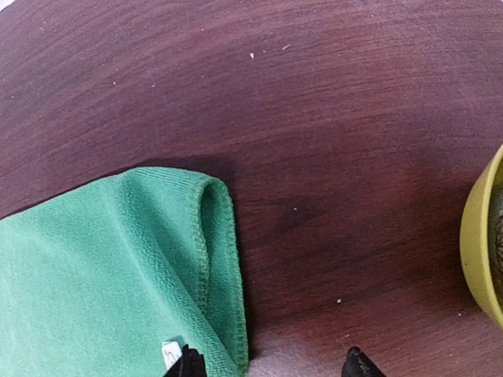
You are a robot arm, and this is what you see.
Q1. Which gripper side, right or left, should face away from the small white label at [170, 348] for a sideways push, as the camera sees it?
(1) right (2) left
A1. (1)

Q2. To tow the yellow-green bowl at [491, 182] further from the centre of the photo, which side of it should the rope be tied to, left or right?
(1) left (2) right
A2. (2)

